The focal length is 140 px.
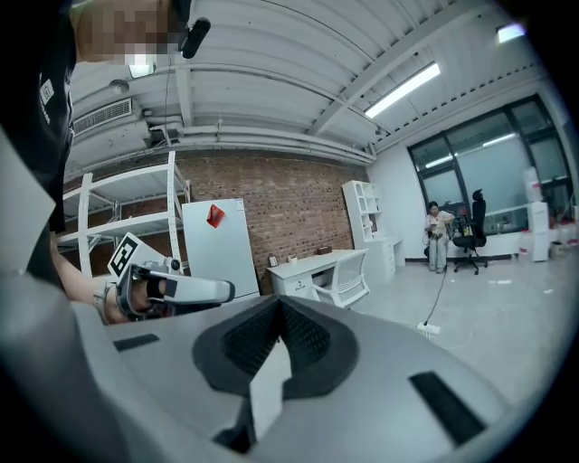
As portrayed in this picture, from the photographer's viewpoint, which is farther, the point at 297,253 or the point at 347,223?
the point at 347,223

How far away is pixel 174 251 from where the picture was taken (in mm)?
790

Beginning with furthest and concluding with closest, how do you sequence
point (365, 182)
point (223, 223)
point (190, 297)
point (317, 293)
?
1. point (365, 182)
2. point (317, 293)
3. point (223, 223)
4. point (190, 297)

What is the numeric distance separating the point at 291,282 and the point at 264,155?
68.23 inches

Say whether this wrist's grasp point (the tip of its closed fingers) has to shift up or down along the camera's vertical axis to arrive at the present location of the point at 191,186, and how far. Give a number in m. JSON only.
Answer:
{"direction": "up", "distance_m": 0.583}

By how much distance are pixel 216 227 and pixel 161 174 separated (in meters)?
0.658

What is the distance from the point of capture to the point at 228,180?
159.5 cm

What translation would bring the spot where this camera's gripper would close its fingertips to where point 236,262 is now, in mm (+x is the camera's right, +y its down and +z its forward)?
(-355, 188, 910)

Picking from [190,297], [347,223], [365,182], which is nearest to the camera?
[190,297]

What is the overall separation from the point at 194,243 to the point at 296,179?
5.489 ft

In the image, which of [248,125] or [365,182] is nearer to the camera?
[248,125]

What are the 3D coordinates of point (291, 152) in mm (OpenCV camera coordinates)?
(135, -1269, 2013)

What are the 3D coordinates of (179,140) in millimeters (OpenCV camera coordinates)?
(-1181, -1038, 1166)

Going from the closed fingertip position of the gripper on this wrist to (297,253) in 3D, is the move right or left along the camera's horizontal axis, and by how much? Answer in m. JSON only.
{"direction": "right", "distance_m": 0.201}

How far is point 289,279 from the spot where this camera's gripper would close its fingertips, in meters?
1.241

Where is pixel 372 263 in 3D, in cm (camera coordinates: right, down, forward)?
(146.9, 53.1, 200.3)

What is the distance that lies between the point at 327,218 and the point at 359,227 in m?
0.613

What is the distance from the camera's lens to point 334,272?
108.6cm

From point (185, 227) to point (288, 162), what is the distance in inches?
67.82

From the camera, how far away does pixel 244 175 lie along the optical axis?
1689 millimetres

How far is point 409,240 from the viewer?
225.3 centimetres

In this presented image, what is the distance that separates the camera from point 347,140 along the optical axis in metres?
2.391

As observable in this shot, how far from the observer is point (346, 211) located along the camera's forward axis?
8.023 ft

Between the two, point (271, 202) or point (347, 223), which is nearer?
point (271, 202)

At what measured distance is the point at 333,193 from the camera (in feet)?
7.680

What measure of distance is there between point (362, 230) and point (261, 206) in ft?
5.630

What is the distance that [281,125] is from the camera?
5.910ft
